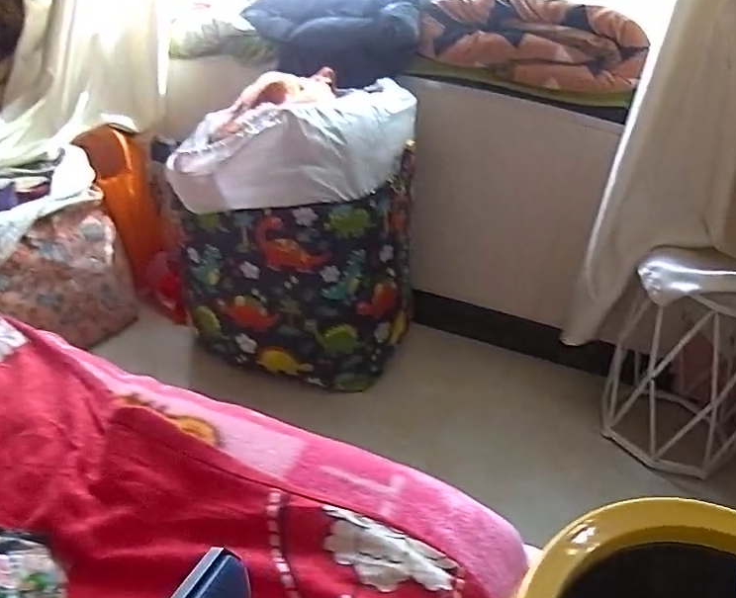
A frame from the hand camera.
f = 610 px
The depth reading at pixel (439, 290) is 155 centimeters.
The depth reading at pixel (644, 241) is 116 centimeters.
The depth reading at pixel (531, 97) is 131 centimeters.
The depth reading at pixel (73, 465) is 31 centimeters.
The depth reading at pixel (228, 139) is 110 centimeters.
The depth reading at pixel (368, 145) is 113 centimeters.
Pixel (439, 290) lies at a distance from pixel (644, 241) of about 55 centimeters.
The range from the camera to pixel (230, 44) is 154 centimeters.
